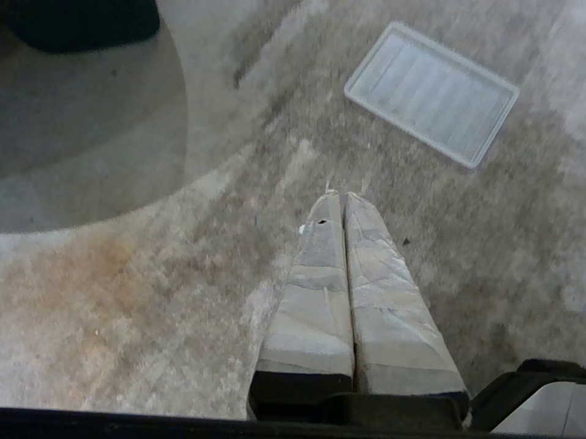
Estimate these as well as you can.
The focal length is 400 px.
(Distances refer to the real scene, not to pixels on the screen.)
### Based on this photo, what's the distance between the spot at [465, 263] and the spot at [132, 46]?
The distance is about 717 mm.

### Estimate depth: the spot at [126, 106].
721 mm or so.

### Work out how far the spot at [242, 150] is from the camera's viewpoint.
Maybe 693 mm.

